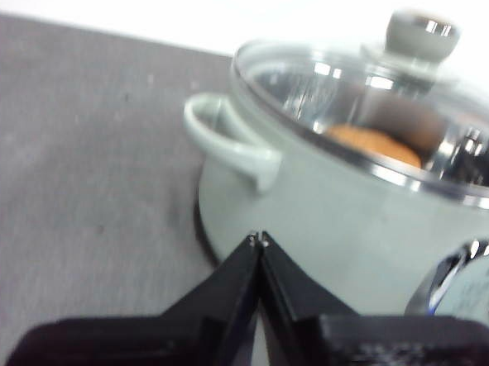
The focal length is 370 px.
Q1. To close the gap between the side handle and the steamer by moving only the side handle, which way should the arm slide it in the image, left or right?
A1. right

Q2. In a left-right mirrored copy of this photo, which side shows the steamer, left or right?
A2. left

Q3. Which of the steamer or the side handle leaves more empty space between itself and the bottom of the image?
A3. the side handle

